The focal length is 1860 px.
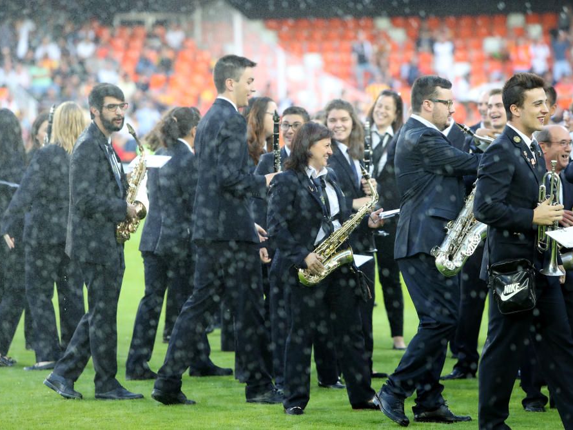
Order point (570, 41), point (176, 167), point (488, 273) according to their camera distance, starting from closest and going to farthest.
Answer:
point (488, 273) < point (176, 167) < point (570, 41)

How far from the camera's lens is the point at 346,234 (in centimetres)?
1301

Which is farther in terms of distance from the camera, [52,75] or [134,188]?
[52,75]

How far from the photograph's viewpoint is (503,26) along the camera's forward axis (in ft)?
170

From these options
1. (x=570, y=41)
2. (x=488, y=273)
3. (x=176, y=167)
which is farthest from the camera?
(x=570, y=41)

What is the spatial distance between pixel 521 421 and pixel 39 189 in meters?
5.73

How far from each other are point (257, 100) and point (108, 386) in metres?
3.38

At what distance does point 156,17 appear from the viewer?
53.9 meters

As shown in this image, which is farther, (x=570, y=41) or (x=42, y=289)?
(x=570, y=41)

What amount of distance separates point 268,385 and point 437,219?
7.78 ft

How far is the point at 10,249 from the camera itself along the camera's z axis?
17.8 m

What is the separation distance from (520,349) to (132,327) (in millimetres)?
12650

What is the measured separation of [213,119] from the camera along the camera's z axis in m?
13.0

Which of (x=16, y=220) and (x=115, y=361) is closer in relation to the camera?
(x=115, y=361)

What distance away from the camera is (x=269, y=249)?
15907 millimetres

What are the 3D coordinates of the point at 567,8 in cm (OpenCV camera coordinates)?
(736, -542, 4879)

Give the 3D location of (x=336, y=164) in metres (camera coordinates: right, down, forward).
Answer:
(0.41, -0.42, 15.40)

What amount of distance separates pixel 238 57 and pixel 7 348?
5.14m

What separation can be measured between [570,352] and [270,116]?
631 centimetres

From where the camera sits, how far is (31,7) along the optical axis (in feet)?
171

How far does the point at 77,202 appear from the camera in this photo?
1319cm

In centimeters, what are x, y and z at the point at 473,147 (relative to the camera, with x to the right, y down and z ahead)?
(145, -52, 1442)

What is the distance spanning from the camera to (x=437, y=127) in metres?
12.6
